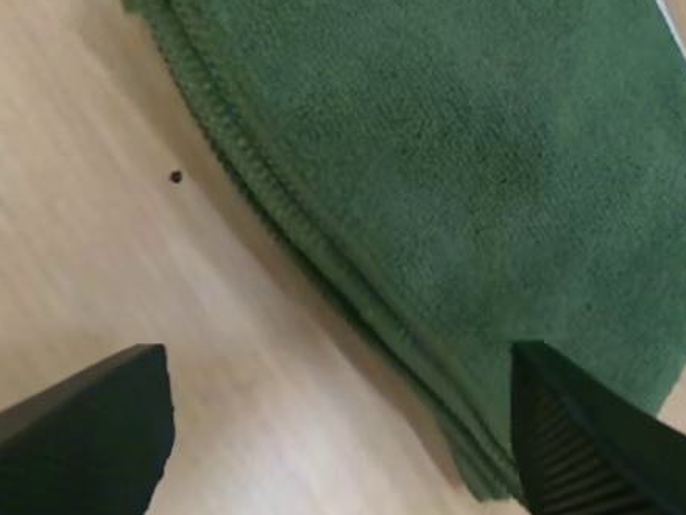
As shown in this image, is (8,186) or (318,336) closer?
(8,186)

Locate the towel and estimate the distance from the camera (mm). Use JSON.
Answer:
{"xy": [474, 139], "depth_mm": 159}

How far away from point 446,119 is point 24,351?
0.11m

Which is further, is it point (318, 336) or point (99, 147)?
point (318, 336)

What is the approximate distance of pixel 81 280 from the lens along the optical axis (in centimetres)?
13.5

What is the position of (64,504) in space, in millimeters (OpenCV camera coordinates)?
(-39, 35, 92)

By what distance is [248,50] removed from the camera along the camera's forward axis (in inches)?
5.22

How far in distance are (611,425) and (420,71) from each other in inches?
4.01

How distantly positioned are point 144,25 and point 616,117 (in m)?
0.15

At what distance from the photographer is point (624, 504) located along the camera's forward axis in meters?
0.07

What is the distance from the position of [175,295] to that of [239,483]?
46mm

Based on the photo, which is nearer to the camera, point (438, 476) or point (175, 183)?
point (175, 183)

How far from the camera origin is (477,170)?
16.0cm

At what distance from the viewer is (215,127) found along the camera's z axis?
134 mm

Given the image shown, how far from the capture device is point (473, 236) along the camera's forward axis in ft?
0.52

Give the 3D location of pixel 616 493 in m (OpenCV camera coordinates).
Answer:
(0.032, 0.028, 0.070)

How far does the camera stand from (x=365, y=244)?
145 millimetres

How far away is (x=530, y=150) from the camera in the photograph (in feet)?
0.55
